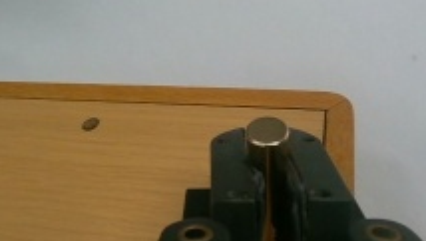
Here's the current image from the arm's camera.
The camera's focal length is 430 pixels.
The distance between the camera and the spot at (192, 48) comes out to 24cm.
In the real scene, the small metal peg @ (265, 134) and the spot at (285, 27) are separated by 17cm, point to point.
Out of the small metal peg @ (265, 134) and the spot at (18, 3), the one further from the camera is the spot at (18, 3).
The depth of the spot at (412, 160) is 18cm.
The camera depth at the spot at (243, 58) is 23cm.
